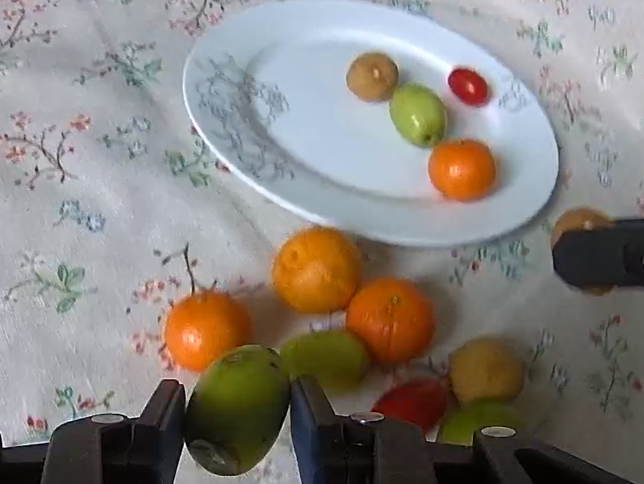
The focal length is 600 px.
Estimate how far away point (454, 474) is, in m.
0.093
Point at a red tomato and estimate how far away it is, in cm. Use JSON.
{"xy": [411, 399], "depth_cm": 19.7}
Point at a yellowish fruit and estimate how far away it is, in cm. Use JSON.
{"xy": [487, 372], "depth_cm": 20.0}
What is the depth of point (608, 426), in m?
0.209
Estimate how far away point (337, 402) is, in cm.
20.9
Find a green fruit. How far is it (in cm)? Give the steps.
Position in the image: (236, 408)
Edges: (212, 474), (262, 346)
Size in the image = sqrt((262 - 212)^2 + (474 - 346)^2) = 137 px
Real size: about 3.6 cm
Depth = focal length * real size / size in the image = 600 * 3.6 / 137 = 15.8 cm
